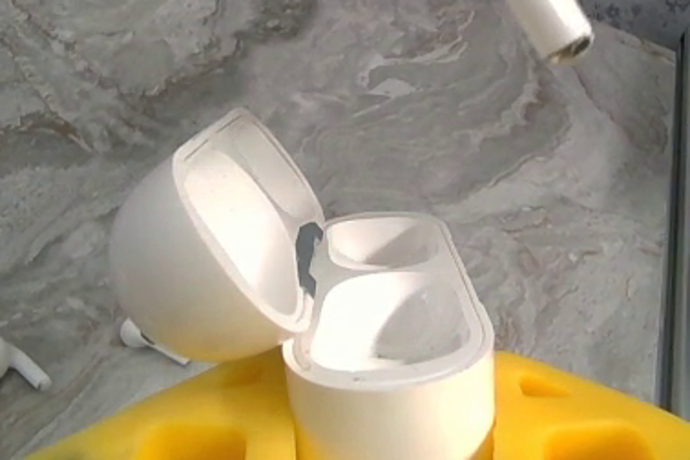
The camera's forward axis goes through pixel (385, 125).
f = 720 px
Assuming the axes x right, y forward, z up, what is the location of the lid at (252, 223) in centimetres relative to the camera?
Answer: (-1.4, 7.8, -1.1)
